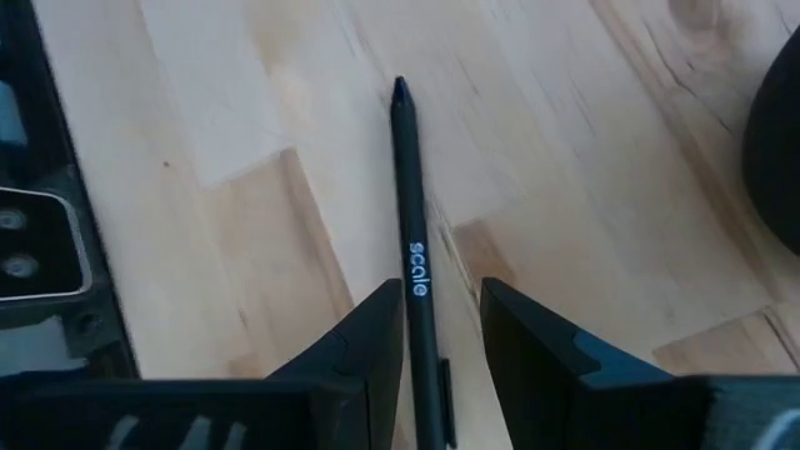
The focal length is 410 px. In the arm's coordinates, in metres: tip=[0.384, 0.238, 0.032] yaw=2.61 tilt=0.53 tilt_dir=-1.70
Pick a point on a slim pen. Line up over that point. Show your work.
Slim pen: at (415, 250)
Going straight down, the gripper lands at: (459, 290)
Gap right in the image ≈ -0.014 m
Gap up in the image ≈ 0.014 m
Image right, in the arm's axes = (cos(yaw), sin(yaw)) = (cos(2.61), sin(2.61)) = (-0.862, 0.507)
Image up, in the arm's axes = (-sin(yaw), cos(yaw)) = (-0.507, -0.862)
Move = gap right × image right + gap up × image up = -0.014 × (-0.862, 0.507) + 0.014 × (-0.507, -0.862) = (0.005, -0.019) m
Target = tip + move = (0.384, 0.238) + (0.005, -0.019) = (0.389, 0.219) m
Length of the move = √(0.005² + (-0.019)²) = 0.01965 m
Lined up to begin with (within 0.02 m)? 0.01965 < 0.02, so yes
